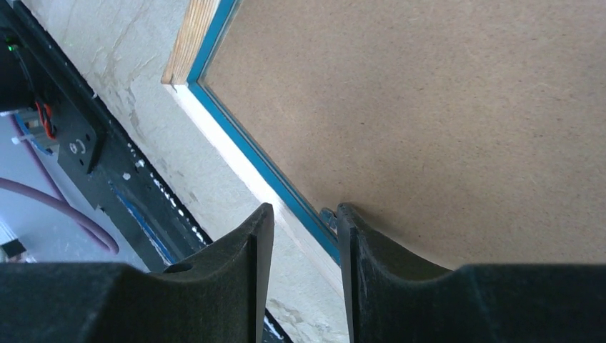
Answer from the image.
Pixel (x=548, y=255) from pixel (x=409, y=215), distance? Give it in metres. Number only.
0.051
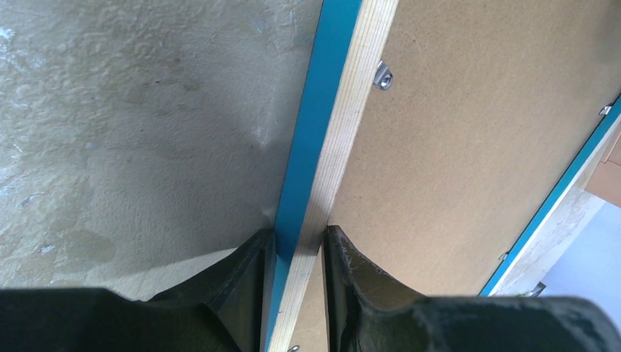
Pixel (x=36, y=31) from pixel (x=206, y=200), distance? Give it in metres. Number only.
0.069
